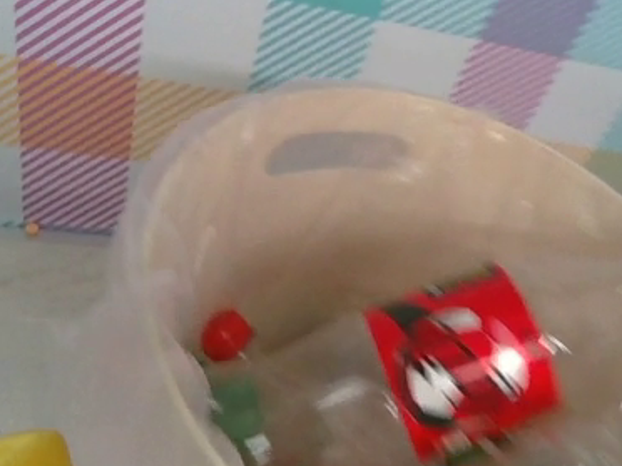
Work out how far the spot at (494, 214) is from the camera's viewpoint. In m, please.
0.38 meters

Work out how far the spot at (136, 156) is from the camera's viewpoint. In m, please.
0.58 meters

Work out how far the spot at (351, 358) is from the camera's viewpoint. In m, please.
0.30 meters

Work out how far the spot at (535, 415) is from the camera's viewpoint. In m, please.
0.27 meters

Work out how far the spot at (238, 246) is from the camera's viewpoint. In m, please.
0.35 meters

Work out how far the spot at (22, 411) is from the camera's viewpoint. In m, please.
0.49 meters

